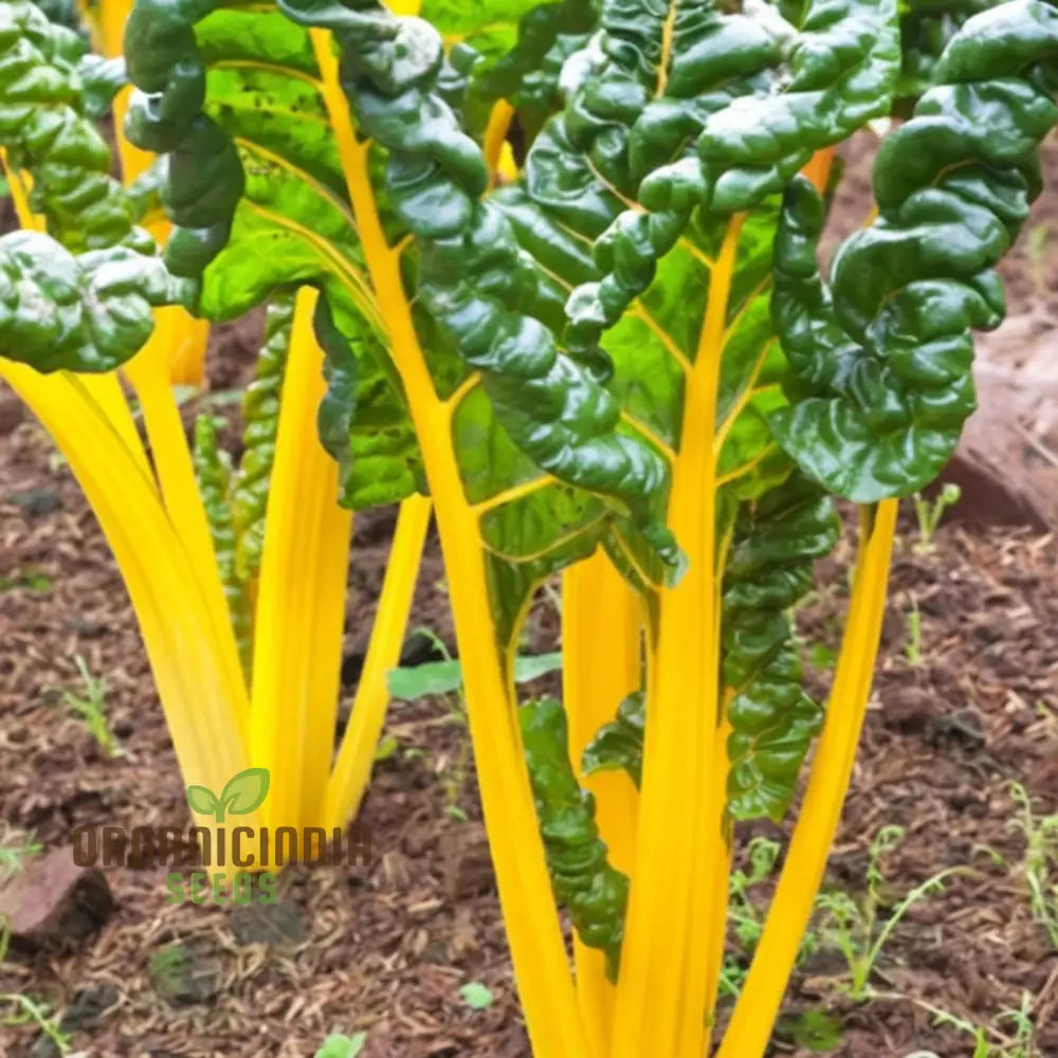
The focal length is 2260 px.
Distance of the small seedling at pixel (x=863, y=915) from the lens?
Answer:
Close to 89 cm.
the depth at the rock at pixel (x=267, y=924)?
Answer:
That's 91 cm.
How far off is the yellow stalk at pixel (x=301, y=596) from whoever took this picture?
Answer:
91 cm, roughly.
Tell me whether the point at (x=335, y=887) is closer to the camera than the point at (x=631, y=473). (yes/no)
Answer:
no
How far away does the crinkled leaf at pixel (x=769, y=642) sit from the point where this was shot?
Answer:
Around 72 cm.
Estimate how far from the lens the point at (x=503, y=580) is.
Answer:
About 71 cm from the camera.
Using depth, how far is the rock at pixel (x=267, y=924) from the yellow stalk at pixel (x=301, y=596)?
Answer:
roughly 13 cm
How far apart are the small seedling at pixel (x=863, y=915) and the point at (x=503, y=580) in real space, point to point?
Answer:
Close to 27 cm.
